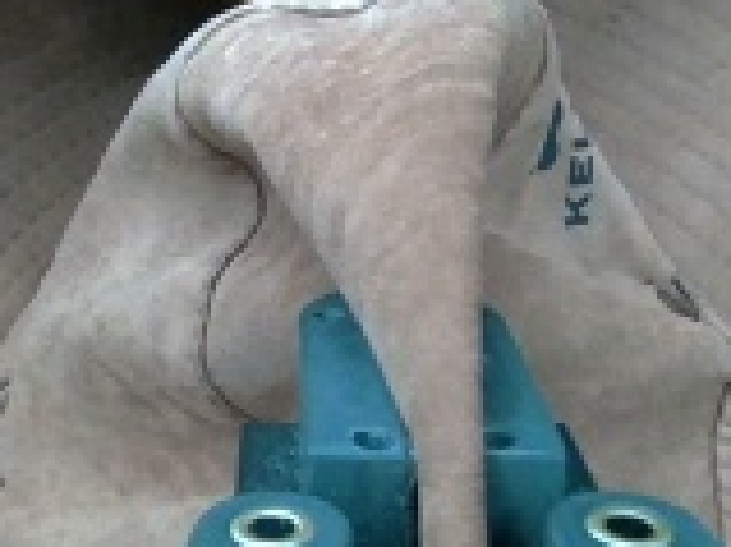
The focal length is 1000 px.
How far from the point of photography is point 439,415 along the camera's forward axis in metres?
0.087

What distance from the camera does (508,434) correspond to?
88 mm

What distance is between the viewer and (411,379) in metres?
0.090

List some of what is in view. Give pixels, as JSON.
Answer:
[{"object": "crown", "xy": [397, 195]}]

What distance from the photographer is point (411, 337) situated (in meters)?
0.092

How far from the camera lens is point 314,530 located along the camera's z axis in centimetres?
7.2

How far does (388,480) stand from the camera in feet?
0.272

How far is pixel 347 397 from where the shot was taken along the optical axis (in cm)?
9.2

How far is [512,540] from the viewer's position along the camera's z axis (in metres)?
0.085
